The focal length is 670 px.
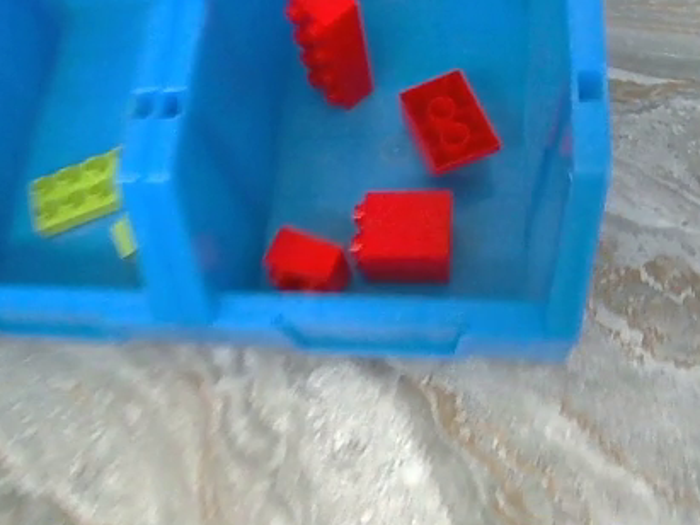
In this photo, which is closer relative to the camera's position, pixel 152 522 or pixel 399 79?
pixel 152 522

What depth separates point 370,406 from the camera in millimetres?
301

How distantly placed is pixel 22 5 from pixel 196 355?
233 mm

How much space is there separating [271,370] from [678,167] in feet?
0.699

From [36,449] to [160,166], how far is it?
175mm

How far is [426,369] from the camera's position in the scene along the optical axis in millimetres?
305

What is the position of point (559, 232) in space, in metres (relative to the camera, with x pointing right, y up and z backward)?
(0.069, 0.009, -0.228)

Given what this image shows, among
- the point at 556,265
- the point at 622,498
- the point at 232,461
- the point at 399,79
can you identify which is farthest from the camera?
the point at 399,79

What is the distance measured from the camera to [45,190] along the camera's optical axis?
35.6 centimetres

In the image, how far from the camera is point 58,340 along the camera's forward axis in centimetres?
33.5

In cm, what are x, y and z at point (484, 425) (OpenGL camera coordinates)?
(5.8, -7.1, -29.1)

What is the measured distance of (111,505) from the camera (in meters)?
0.297

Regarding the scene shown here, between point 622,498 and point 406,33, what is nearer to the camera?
point 622,498

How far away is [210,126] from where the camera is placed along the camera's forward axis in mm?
265

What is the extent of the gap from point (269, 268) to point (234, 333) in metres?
0.038

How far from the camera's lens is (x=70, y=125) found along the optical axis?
1.270ft

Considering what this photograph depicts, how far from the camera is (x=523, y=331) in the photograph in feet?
0.815

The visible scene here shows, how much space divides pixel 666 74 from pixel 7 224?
1.167 feet

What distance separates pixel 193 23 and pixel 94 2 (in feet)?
0.649

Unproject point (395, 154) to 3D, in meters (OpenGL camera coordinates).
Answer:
(0.023, 0.054, -0.347)

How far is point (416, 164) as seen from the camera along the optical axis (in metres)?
0.343

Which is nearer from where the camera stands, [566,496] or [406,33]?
[566,496]

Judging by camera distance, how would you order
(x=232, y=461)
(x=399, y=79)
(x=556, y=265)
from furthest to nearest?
1. (x=399, y=79)
2. (x=232, y=461)
3. (x=556, y=265)
